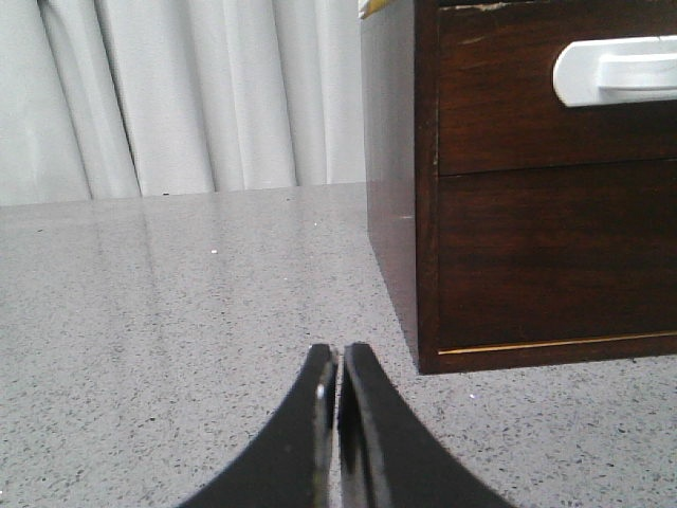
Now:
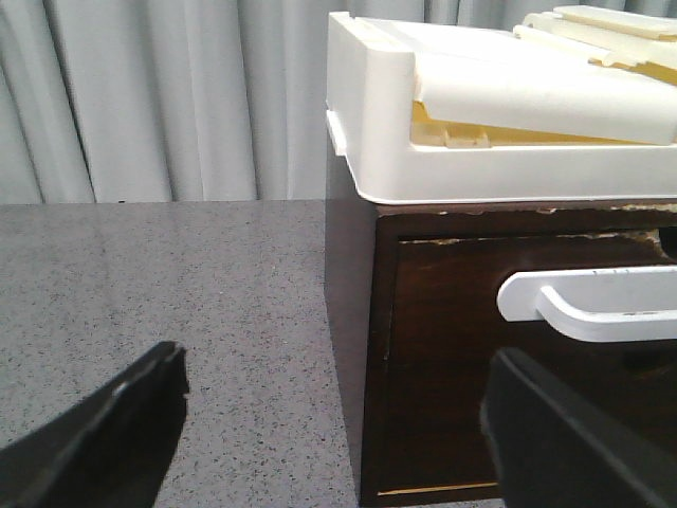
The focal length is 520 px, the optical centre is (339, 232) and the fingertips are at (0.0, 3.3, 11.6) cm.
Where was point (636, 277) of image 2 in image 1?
out of view
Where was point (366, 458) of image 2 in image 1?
[422, 301]
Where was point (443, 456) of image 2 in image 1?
[509, 301]
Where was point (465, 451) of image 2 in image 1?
[534, 294]
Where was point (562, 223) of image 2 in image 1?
out of view
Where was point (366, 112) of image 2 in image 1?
out of view
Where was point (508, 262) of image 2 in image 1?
[560, 33]
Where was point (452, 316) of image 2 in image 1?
[504, 106]
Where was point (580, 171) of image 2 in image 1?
out of view
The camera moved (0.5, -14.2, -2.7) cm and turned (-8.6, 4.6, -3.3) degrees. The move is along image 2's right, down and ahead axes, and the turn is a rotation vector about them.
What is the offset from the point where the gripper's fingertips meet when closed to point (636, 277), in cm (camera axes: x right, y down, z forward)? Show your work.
Match in image 1: out of view, so can't triangulate
Depth by eye ~ 27.3 cm
Right of the camera ~ 15.4 cm
Down from the camera ~ 2.3 cm
Offset = (right, down, depth) - fingertips = (15.4, 2.3, 27.3) - (0.0, 3.3, 11.6) = (15.4, -1.0, 15.7) cm
Between the fingers? no
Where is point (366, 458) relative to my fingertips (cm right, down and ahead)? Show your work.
Match in image 1: (422, 301)
Lens distortion: small
With the camera's turn undone = (422, 301) rotated by (8.6, -4.6, 3.3) degrees = (377, 226)
Parallax in y = 226 - 458 = -232 px
Pixels from centre = 226 - 232 = -6 px
Depth = (focal length * move down - pixels from centre * move ahead) / parallax = (520 * (-14.2) - (-6) * (-2.7)) / (-232) = (-7384 - 16.2) / (-232) = -7400.2 / (-232) = 31.9 cm
Right of the camera ~ 1.7 cm
Down from the camera ~ 13.7 cm
Offset = (right, down, depth) - fingertips = (1.7, 13.7, 31.9) - (0.0, 3.3, 11.6) = (1.7, 10.4, 20.3) cm
Between the fingers? no
